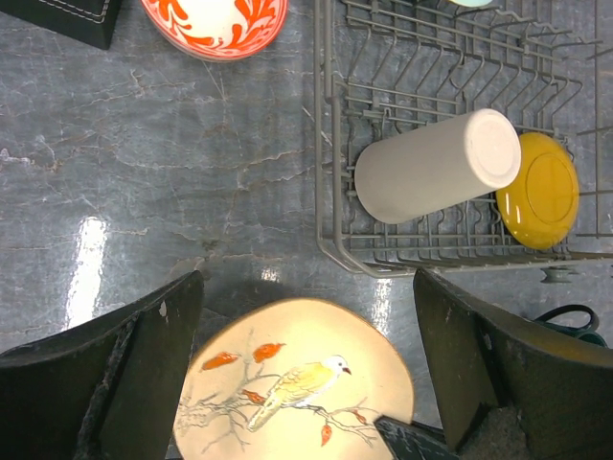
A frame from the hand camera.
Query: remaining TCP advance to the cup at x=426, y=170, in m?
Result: 0.15 m
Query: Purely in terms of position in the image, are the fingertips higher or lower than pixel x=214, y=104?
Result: Lower
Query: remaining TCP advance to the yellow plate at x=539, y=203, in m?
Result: 0.24 m
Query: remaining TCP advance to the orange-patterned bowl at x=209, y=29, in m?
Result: 0.25 m
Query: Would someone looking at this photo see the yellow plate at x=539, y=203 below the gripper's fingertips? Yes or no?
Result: No
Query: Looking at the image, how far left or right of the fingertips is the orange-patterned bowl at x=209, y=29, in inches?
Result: Left 3 in
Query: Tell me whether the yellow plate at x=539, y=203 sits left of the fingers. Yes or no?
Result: No
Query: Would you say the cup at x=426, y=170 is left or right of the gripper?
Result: Right
